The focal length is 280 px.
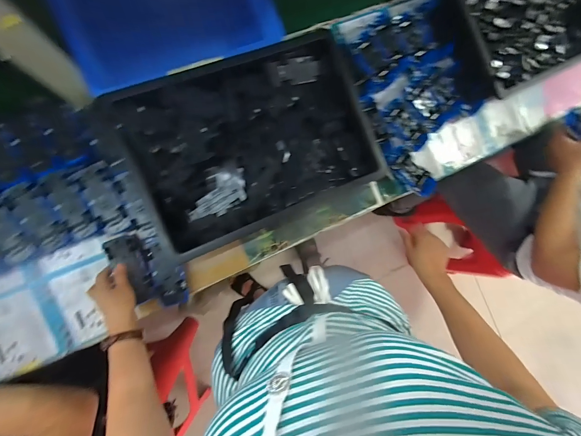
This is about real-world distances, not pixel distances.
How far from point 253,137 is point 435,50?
48.8 cm

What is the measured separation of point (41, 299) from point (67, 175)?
0.24 m

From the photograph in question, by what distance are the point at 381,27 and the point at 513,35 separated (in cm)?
29.7

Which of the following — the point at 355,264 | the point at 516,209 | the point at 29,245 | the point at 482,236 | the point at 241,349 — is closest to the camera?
the point at 241,349

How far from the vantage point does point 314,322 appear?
1.092ft

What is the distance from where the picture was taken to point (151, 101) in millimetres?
503

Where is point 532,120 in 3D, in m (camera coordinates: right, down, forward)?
(0.640, -0.258, 0.708)

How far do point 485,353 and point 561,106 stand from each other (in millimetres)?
820

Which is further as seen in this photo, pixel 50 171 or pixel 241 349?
pixel 50 171

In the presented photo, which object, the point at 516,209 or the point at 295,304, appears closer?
the point at 295,304

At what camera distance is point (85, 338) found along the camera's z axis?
54.2 cm

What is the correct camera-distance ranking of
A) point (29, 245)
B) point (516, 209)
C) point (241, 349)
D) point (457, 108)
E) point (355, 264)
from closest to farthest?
point (241, 349) → point (29, 245) → point (457, 108) → point (516, 209) → point (355, 264)

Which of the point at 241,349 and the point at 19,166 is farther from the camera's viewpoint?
the point at 19,166

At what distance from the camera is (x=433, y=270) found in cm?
51.3

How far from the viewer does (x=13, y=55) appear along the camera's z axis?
1.219 feet

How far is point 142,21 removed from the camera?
2.116ft

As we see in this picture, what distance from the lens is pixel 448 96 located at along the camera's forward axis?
0.64 m

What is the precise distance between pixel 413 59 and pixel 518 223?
0.56m

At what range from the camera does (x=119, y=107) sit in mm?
482

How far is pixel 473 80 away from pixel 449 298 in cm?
52.4

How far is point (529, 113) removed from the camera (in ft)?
2.31

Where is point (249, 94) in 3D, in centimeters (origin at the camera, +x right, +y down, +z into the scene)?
(-7.9, -23.9, 53.8)

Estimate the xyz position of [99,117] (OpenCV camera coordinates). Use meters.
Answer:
(-0.319, -0.169, 0.474)
